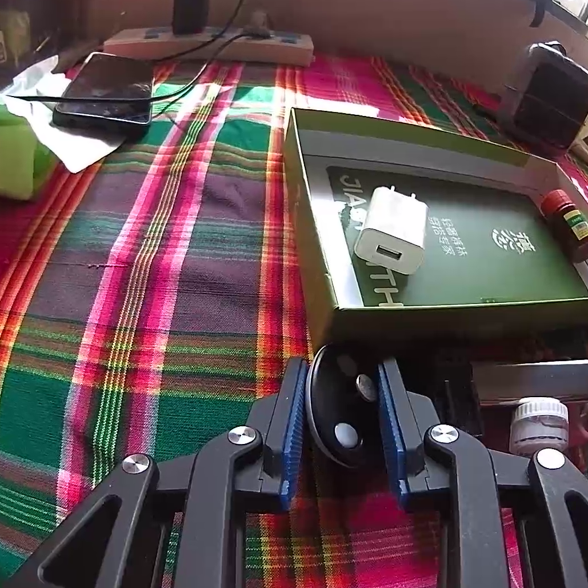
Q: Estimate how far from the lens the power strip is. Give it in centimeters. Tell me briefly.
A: Somewhere near 31.6 centimetres.
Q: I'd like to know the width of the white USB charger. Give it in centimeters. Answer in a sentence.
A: I'd put it at 3.0 centimetres.
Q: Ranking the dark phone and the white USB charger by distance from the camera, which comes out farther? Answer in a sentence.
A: The dark phone is further away.
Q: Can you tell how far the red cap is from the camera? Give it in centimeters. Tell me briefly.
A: 24.2 centimetres, roughly.
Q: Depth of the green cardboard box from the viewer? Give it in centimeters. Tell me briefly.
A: 13.4 centimetres, roughly.
